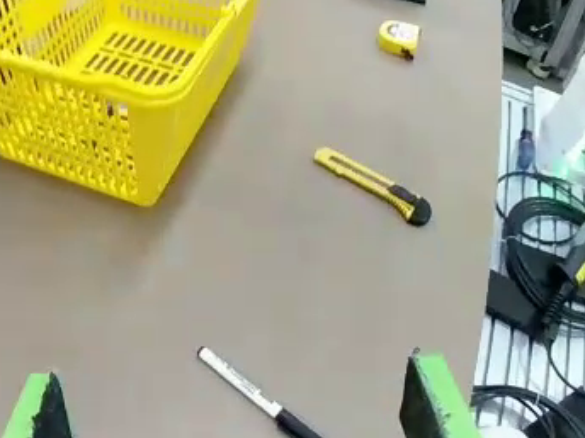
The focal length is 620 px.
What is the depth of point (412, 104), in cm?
76.1
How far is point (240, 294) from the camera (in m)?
0.562
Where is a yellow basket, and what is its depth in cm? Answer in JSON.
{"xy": [92, 43], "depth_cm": 76.9}
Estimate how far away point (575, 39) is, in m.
2.231
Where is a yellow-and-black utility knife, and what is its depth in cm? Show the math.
Location: (414, 207)
Edge pixels: (314, 154), (429, 217)
Apparent span = sqrt((429 - 314)^2 + (217 - 154)^2) = 131 px
Real span: about 14.4 cm
Depth = focal length * real span / apparent span = 620 * 14.4 / 131 = 68.2 cm
